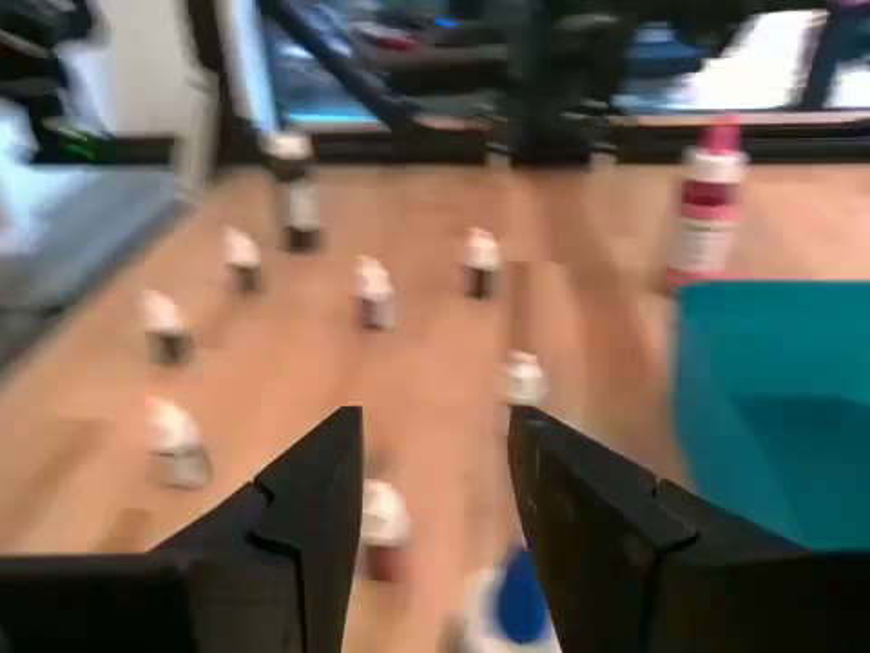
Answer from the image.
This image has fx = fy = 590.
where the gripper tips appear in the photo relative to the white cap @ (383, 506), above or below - above
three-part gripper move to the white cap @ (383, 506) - 1 inch left / 4 inches down / 4 inches forward
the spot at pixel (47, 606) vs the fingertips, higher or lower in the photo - lower
